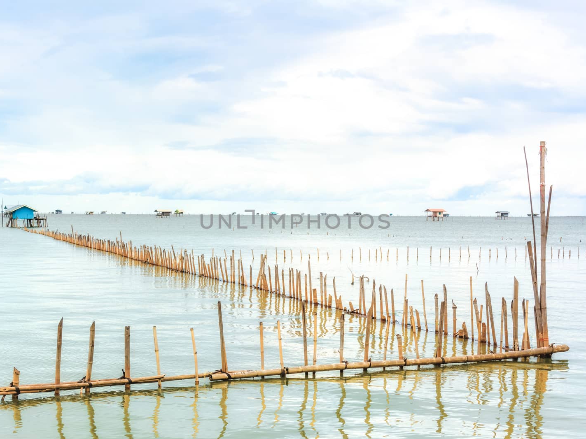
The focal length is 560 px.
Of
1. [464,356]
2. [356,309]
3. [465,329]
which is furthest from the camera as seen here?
[356,309]

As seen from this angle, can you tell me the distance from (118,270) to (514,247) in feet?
133

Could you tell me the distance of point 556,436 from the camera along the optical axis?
789cm

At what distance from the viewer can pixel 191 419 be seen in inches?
329

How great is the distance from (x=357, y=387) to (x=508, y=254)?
3649cm

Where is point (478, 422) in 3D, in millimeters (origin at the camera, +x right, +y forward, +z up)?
(2746, 8262, -3009)

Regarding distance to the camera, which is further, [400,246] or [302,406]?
[400,246]

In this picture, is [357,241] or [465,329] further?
[357,241]

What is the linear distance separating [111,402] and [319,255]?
113 ft

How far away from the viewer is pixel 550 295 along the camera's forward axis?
21.9 m

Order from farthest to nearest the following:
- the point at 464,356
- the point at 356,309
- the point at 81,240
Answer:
the point at 81,240
the point at 356,309
the point at 464,356

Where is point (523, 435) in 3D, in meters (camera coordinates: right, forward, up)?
(3.23, 7.82, -3.03)

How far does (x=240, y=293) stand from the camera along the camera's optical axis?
21252 millimetres

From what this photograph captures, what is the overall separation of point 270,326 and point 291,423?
7.00 metres

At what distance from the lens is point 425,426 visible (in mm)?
8177

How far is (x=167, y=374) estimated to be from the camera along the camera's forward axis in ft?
35.0

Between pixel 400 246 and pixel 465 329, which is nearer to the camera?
pixel 465 329

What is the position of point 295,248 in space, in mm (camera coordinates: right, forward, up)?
(191, 51999, -2692)

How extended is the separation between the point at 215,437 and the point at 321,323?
804 centimetres

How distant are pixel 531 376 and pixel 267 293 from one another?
11.7 meters

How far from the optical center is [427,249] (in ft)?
160

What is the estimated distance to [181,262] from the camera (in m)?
27.5

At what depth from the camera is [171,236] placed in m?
73.3
